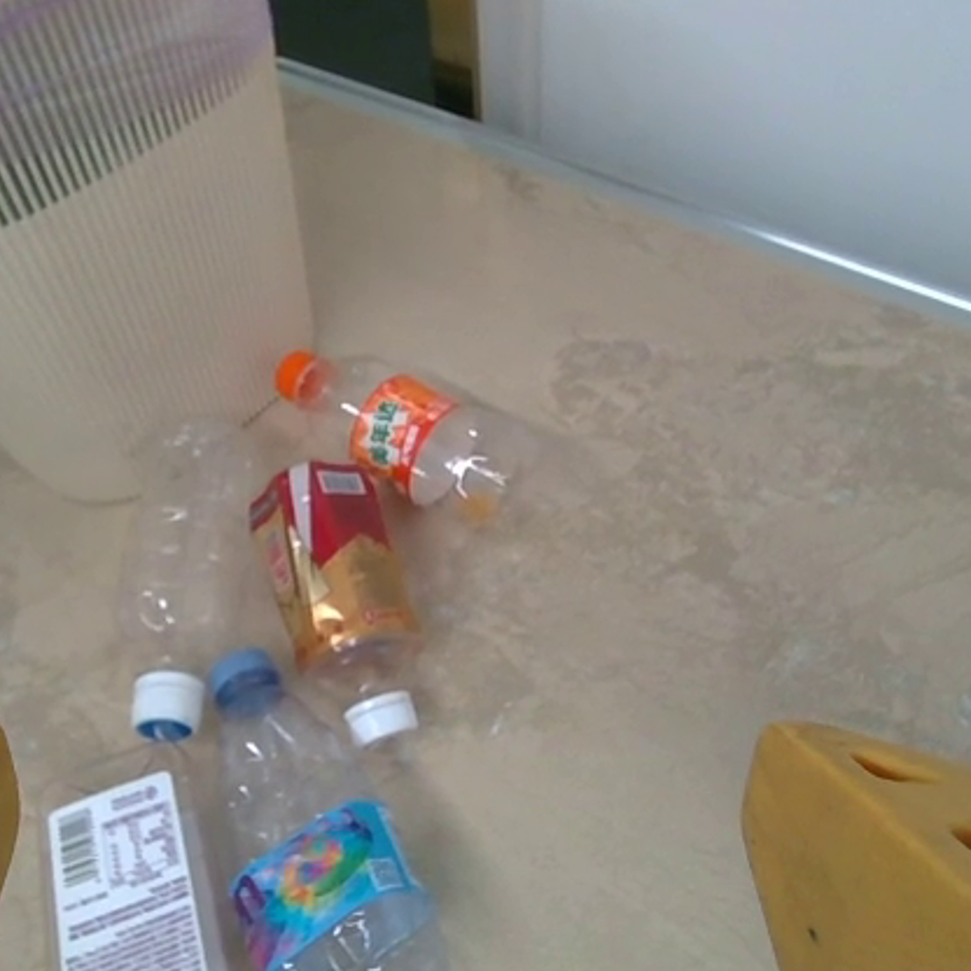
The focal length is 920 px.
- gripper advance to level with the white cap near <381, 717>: 0.231 metres
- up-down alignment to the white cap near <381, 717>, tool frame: down by 0.216 metres
